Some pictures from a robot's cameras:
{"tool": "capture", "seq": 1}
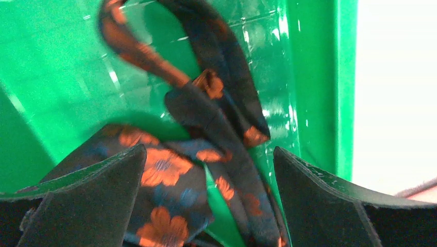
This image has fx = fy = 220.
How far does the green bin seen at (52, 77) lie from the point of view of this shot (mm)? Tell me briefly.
About 172 millimeters from the camera.

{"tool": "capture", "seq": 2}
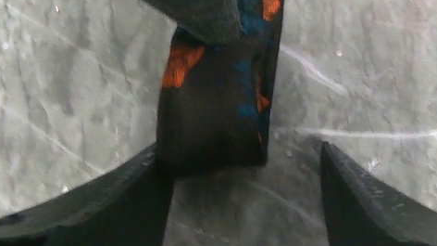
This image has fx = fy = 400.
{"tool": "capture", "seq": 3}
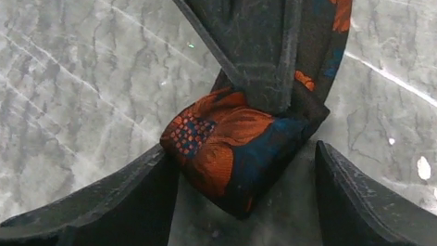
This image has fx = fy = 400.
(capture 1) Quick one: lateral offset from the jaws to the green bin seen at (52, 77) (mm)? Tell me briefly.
124 millimeters left, more or less.

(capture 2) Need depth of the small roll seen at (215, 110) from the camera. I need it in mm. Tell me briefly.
The depth is 125 millimeters.

